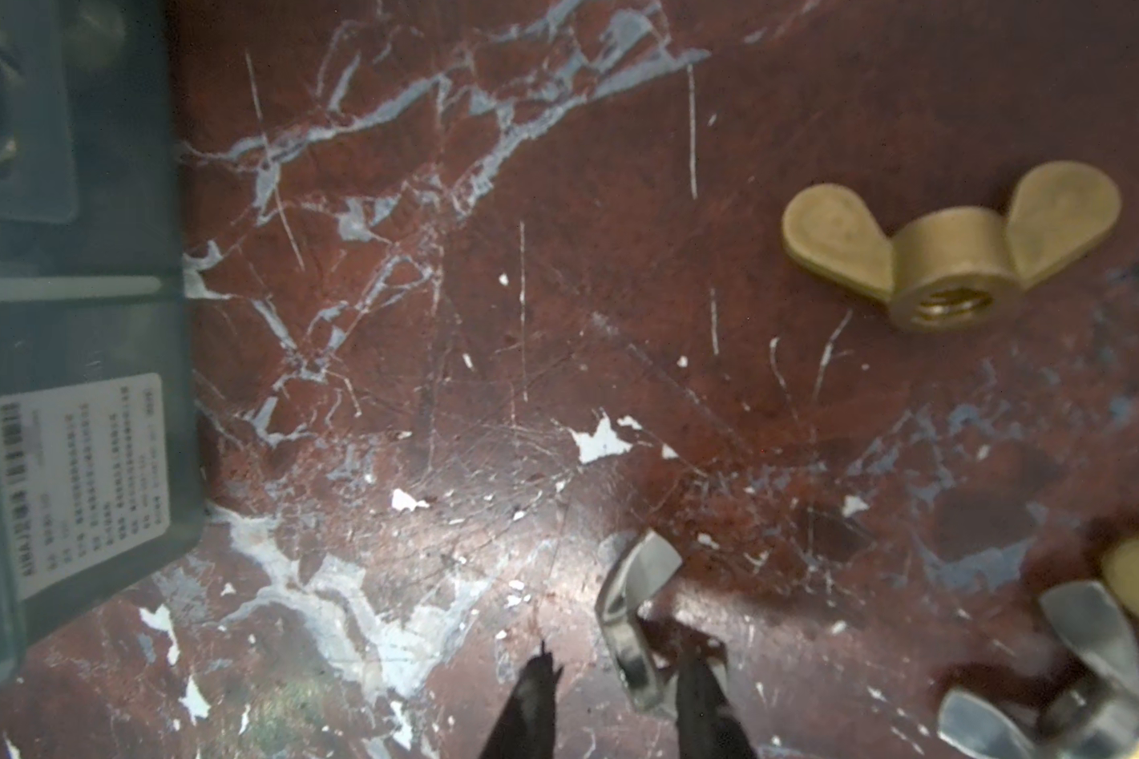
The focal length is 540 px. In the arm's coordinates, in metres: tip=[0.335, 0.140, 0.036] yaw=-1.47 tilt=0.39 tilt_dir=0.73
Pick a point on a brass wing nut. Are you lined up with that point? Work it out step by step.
Brass wing nut: pixel (963, 260)
Where the gripper would land: (616, 643)
Offset right in the picture ≈ 0.053 m
Offset up in the picture ≈ 0.067 m
Picture right, in the arm's axes = (cos(yaw), sin(yaw)) = (cos(-1.47), sin(-1.47)) = (0.101, -0.995)
Picture up, in the arm's axes = (-sin(yaw), cos(yaw)) = (0.995, 0.101)
Move = offset right × picture right + offset up × picture up = 0.053 × (0.101, -0.995) + 0.067 × (0.995, 0.101) = (0.072, -0.046) m
New position = tip + move = (0.335, 0.140) + (0.072, -0.046) = (0.407, 0.094) m
Length of the move = √(0.072² + (-0.046)²) = 0.085 m
Lined up (within 0.02 m)? 0.085 ≥ 0.02, so no
